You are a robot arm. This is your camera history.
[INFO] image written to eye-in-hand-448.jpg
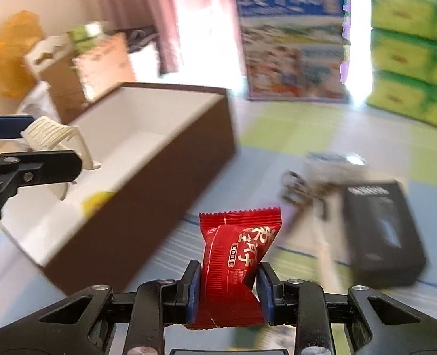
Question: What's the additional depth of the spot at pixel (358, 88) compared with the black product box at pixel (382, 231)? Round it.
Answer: 10 inches

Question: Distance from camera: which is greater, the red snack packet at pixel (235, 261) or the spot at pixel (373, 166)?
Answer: The spot at pixel (373, 166)

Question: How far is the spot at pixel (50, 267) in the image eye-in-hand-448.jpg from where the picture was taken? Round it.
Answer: 9 inches

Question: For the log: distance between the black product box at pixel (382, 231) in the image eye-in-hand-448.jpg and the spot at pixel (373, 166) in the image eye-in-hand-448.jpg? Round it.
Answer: 7 inches

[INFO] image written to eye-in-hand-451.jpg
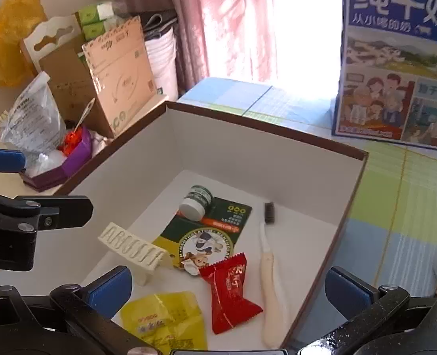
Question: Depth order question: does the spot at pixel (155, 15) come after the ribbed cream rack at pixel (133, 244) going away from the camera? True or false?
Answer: True

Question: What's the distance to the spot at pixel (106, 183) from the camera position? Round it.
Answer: 12 inches

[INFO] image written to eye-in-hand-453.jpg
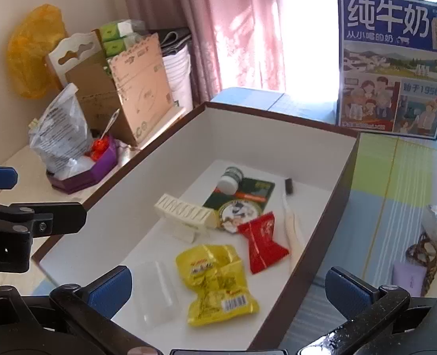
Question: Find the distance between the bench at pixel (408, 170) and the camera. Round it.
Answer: 17 inches

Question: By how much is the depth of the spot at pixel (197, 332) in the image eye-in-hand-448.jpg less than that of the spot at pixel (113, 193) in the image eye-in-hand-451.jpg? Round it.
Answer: 2 inches

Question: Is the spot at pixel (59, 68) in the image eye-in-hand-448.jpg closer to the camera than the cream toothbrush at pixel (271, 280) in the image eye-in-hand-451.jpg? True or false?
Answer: False

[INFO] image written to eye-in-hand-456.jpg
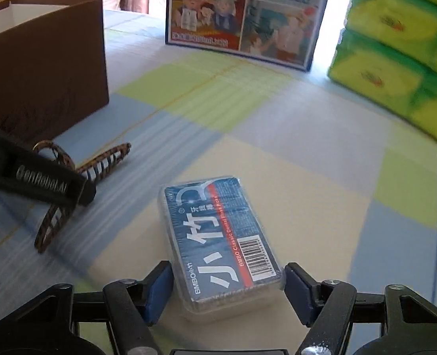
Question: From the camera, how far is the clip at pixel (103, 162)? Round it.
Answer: 9 inches

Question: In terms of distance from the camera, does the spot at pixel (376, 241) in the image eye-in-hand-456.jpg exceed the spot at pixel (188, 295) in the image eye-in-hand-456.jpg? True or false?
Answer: True

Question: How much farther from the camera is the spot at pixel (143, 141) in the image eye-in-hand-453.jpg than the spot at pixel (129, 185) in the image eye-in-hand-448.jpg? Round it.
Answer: 38 inches

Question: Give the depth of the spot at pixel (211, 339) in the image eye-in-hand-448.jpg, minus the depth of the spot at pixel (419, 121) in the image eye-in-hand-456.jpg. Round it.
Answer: -2 inches

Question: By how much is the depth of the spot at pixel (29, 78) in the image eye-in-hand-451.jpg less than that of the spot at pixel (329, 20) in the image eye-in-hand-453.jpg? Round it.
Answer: 8 inches

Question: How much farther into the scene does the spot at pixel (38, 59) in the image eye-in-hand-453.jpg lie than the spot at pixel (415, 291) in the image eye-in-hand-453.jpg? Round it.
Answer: 35 inches

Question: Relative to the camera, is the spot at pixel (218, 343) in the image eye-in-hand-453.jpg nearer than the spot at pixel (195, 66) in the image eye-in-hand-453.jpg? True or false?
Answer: True

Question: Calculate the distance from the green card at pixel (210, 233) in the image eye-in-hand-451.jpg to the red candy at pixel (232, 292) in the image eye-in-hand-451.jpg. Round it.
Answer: 4 inches

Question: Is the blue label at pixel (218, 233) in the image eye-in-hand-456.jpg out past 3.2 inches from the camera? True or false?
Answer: True

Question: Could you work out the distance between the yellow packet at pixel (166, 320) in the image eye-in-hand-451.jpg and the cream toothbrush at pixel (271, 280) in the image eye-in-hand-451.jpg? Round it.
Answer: 4 inches

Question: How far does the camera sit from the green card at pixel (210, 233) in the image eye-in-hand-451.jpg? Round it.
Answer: 14 inches

